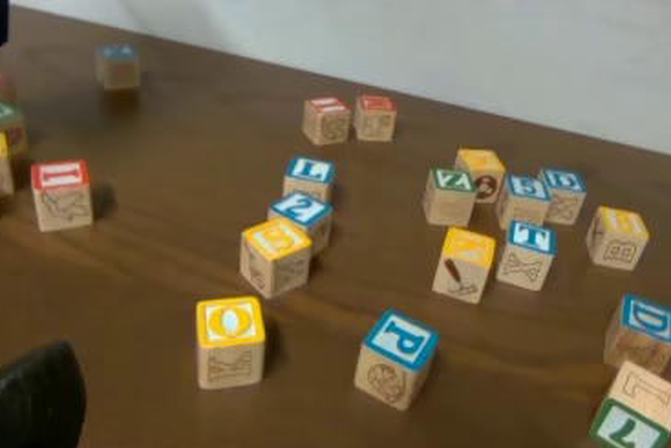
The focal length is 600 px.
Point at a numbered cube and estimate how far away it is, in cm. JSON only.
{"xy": [395, 353], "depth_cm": 27.8}
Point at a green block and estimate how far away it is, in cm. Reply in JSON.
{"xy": [624, 428], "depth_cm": 28.4}
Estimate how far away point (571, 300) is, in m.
0.38
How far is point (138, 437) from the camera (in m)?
0.25
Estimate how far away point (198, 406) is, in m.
0.27
